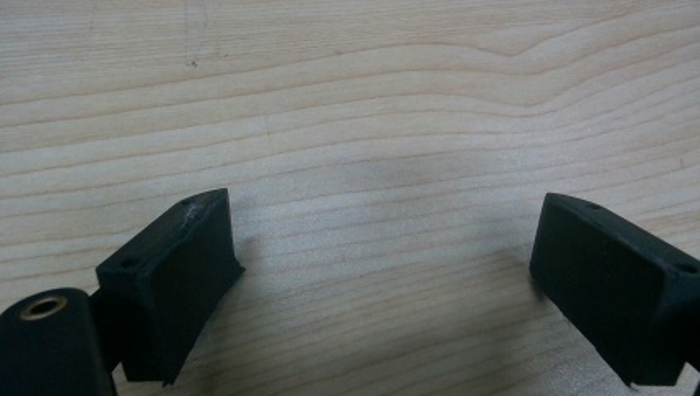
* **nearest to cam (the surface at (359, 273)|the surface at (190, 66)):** surface at (359, 273)
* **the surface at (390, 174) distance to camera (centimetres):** 11.5
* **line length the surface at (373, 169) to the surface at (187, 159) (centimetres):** 6.1
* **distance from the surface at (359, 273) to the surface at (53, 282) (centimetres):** 8.6
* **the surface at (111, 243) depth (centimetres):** 10.5
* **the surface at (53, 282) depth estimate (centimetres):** 10.0
